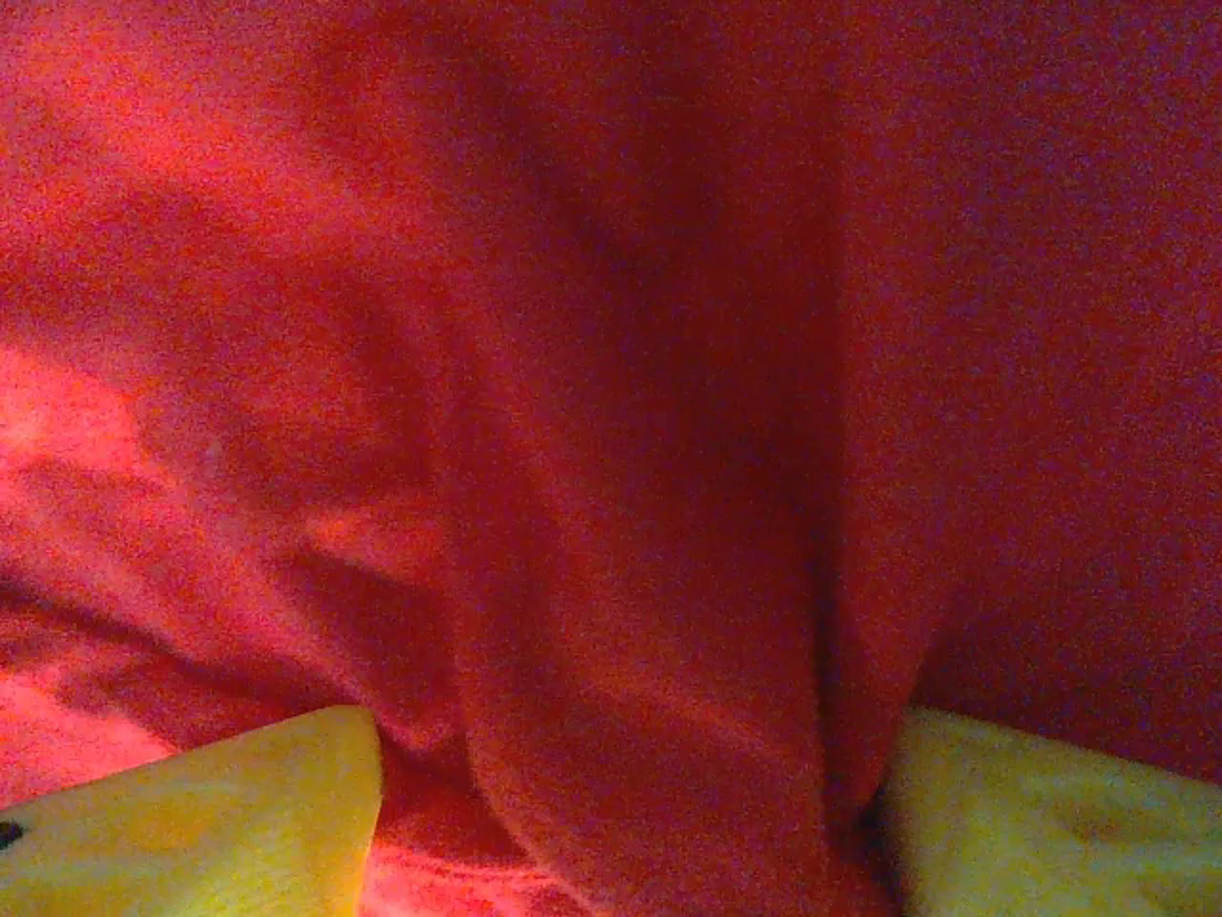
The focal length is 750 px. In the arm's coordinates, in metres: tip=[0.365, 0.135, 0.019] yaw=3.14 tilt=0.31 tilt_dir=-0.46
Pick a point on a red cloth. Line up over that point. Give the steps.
Red cloth: pixel (634, 396)
Spot straight below the gripper: (625, 743)
Error right in the picture ≈ 0.001 m
Error up in the picture ≈ 0.044 m
Picture right, in the arm's axes = (cos(yaw), sin(yaw)) = (cos(3.14), sin(3.14)) = (-1.000, 0.002)
Picture up, in the arm's axes = (-sin(yaw), cos(yaw)) = (-0.002, -1.000)
Move = error right * picture right + error up * picture up = 0.001 * (-1.000, 0.002) + 0.044 * (-0.002, -1.000) = (-0.001, -0.044) m
Goal = tip + move = (0.365, 0.135) + (-0.001, -0.044) = (0.364, 0.091) m
Distance to move = sqrt((-0.001)^2 + (-0.044)^2) = 0.044 m
Lined up before moving (within 0.02 m)? 0.044 >= 0.02, so no
